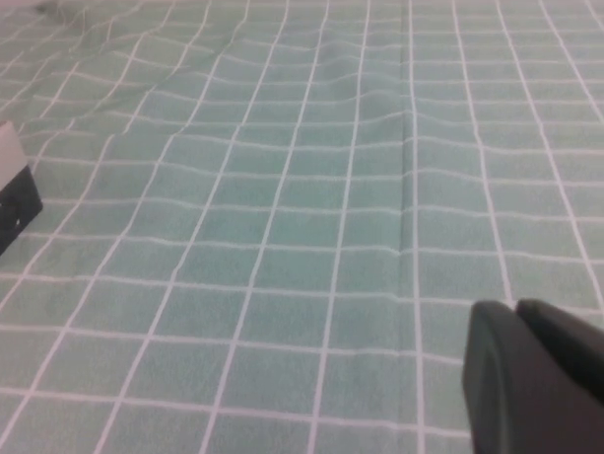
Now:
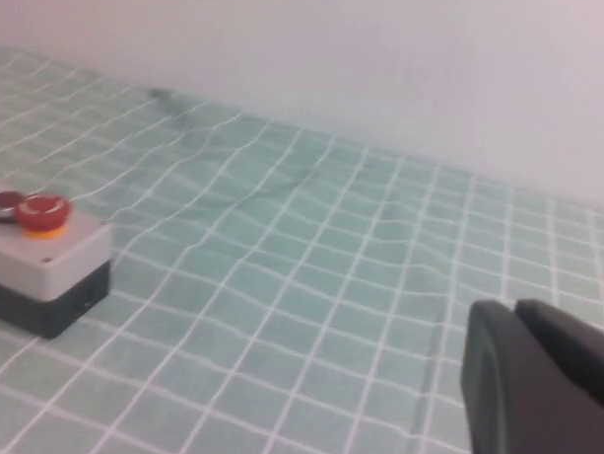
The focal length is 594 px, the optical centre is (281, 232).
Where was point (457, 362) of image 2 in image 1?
[435, 169]
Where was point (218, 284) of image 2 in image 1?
[154, 163]
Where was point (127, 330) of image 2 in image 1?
[62, 232]
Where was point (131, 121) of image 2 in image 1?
[22, 39]
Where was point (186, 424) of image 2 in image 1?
[150, 303]
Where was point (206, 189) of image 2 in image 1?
[120, 81]
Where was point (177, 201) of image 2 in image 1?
[91, 99]
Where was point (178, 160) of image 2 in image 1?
[82, 60]
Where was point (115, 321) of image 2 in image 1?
[49, 228]
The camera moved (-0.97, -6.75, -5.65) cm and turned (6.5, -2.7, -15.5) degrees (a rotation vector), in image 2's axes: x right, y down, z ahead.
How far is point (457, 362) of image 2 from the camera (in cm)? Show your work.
Match in image 1: (435, 169)
Lens distortion: small
With the camera's turn undone = (435, 169) rotated by (-6.5, 2.7, 15.5) degrees = (467, 283)
Disparity in y = 283 - 362 = -79 px
Pixels from centre = 283 - 232 = 51 px
Depth = (focal length * move down - pixels from centre * move ahead) / disparity = (594 * (-6.75) - 51 * (-5.65)) / (-79) = (-4009.5 - (-288.15)) / (-79) = -3721.35 / (-79) = 47.1 cm
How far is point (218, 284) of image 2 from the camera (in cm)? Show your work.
Match in image 1: (154, 163)
Lens distortion: small
With the camera's turn undone = (154, 163) rotated by (-6.5, 2.7, 15.5) degrees = (197, 203)
Disparity in y = 203 - 284 = -81 px
Pixels from centre = 203 - 232 = -29 px
Depth = (focal length * move down - pixels from centre * move ahead) / disparity = (594 * (-6.75) - (-29) * (-5.65)) / (-81) = (-4009.5 - 163.85) / (-81) = -4173.35 / (-81) = 51.5 cm
